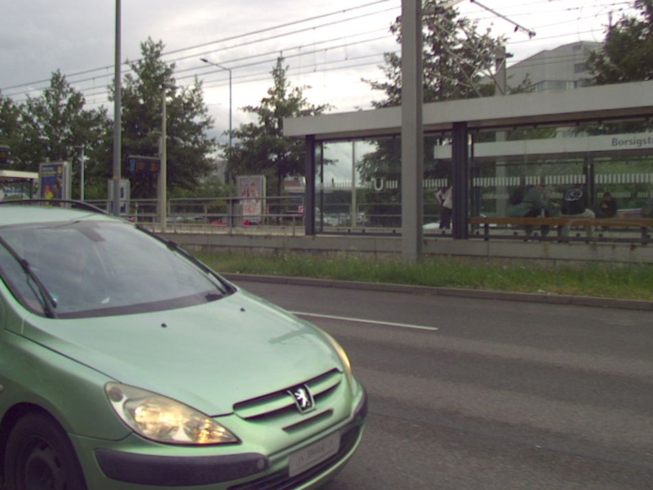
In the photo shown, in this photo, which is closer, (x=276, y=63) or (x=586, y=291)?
(x=586, y=291)

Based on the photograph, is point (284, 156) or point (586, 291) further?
point (284, 156)

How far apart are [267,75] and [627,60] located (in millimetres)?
22814

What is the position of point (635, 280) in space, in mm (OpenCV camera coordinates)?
(4487, 479, 10892)

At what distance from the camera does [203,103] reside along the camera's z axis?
2045 inches

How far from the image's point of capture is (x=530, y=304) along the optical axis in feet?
34.1

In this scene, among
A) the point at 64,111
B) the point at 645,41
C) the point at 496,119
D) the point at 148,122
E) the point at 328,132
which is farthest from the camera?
the point at 64,111

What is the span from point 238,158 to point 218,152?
5.95 ft

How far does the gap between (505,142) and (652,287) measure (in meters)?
15.7

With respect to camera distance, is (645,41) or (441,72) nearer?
(645,41)

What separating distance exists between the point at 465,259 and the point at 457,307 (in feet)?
13.0

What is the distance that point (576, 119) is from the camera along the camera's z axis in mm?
12864

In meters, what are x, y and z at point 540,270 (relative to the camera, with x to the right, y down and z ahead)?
(3.78, 0.42, 13.04)

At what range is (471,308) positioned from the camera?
1001 cm

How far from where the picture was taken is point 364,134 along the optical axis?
51.3 ft

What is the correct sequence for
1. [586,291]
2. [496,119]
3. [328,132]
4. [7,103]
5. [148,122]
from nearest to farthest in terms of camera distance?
[586,291] → [496,119] → [328,132] → [148,122] → [7,103]

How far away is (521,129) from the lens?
13422 millimetres

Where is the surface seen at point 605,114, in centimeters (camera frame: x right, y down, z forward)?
(503, -235, 1318)

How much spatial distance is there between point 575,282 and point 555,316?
7.33ft

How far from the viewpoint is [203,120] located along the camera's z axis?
168ft

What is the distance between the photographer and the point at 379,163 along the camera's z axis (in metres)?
46.2

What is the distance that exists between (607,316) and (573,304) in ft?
3.50

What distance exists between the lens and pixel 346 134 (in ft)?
51.2
